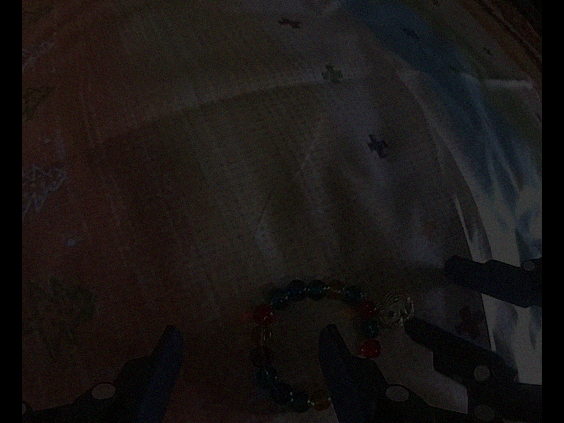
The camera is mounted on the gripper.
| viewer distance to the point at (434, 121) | 20.2 centimetres |
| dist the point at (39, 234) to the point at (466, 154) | 26.9 centimetres |
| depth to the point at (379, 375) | 8.1 centimetres |
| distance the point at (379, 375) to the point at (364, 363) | 0.7 centimetres |
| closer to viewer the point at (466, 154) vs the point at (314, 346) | the point at (314, 346) |
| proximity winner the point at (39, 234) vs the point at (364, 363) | the point at (364, 363) |
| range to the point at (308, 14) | 22.6 centimetres |
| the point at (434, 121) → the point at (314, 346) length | 17.4 centimetres |
